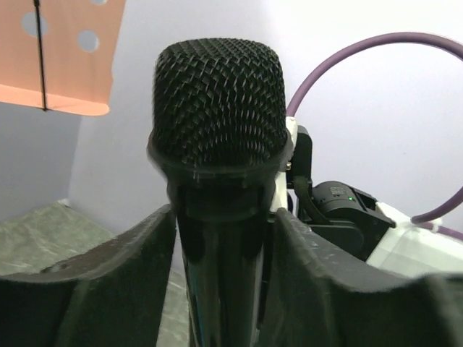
claw tip to the black microphone distance = 58 mm
